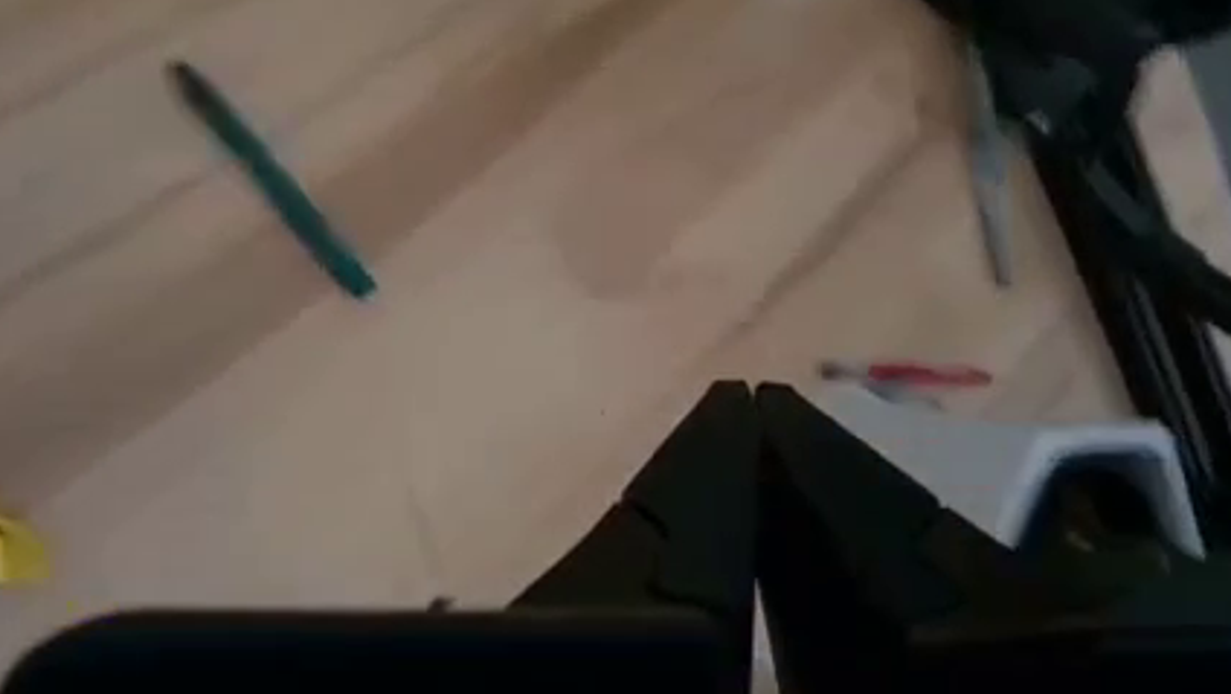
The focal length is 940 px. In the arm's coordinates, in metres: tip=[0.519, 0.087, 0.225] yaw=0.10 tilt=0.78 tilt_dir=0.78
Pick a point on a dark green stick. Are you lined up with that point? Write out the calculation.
Dark green stick: pixel (277, 181)
Going straight down, the gripper lands at: (263, 399)
Offset right in the image ≈ 0.000 m
Offset up in the image ≈ 0.067 m
Image right, in the arm's axes = (cos(yaw), sin(yaw)) = (cos(0.10), sin(0.10)) = (0.995, 0.100)
Image up, in the arm's axes = (-sin(yaw), cos(yaw)) = (-0.100, 0.995)
Move = offset right × image right + offset up × image up = 0.000 × (0.995, 0.100) + 0.067 × (-0.100, 0.995) = (-0.007, 0.067) m
Target = tip + move = (0.519, 0.087) + (-0.007, 0.067) = (0.512, 0.154) m
Length of the move = √((-0.007)² + 0.067²) = 0.067 m
Lined up (within 0.02 m)? 0.067 ≥ 0.02, so no
